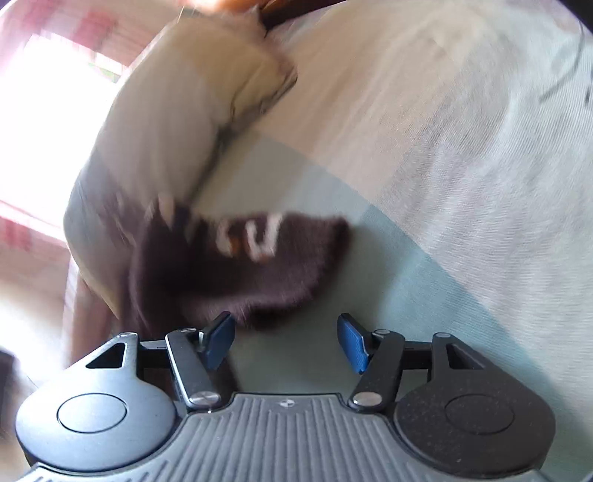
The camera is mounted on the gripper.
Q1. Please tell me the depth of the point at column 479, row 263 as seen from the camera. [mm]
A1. 92 mm.

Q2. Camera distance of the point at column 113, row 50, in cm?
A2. 134.7 cm.

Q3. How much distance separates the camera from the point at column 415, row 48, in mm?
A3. 156 mm.

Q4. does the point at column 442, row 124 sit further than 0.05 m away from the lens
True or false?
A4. True.

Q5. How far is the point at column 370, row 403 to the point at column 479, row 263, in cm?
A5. 7.5 cm.

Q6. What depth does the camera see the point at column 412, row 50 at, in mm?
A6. 158 mm.

